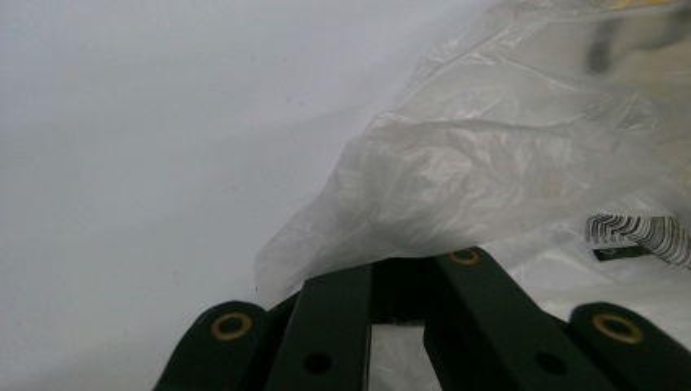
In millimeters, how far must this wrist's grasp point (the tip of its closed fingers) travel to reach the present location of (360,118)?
33

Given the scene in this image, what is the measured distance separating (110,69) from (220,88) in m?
0.038

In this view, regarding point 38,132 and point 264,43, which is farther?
point 264,43

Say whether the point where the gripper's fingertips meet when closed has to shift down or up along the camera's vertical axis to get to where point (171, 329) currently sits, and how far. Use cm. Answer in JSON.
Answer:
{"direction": "down", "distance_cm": 3.5}

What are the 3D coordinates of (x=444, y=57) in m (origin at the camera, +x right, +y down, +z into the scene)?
(0.038, -0.053, 0.135)

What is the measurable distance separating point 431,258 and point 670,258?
3.22 inches

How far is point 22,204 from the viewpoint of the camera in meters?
0.103

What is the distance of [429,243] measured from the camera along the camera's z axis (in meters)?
0.084

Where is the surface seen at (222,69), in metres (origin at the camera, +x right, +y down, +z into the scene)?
(-0.045, -0.046, 0.128)

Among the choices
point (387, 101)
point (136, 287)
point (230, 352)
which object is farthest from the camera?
point (387, 101)

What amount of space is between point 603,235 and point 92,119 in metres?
0.166

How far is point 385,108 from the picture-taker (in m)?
0.122

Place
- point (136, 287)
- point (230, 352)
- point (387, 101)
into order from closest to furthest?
point (230, 352) → point (136, 287) → point (387, 101)

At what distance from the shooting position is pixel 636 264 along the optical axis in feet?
0.342

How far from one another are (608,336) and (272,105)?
0.366ft

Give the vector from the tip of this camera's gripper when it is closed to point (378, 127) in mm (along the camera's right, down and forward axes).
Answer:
(1, -24, 2)

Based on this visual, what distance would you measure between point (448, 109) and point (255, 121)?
68 mm

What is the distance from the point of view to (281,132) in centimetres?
12.2

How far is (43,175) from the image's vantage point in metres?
0.107

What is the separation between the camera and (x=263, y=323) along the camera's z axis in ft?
0.193

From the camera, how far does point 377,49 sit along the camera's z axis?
0.141 meters

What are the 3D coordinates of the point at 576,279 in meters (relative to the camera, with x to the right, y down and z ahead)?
(0.067, 0.024, 0.101)

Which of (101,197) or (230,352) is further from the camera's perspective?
(101,197)

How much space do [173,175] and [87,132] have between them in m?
0.032

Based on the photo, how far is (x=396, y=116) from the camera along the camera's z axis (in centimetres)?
11.6

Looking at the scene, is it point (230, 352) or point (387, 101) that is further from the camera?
point (387, 101)

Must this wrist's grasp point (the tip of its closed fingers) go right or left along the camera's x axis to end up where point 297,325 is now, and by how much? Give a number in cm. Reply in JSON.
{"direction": "left", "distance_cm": 1.8}
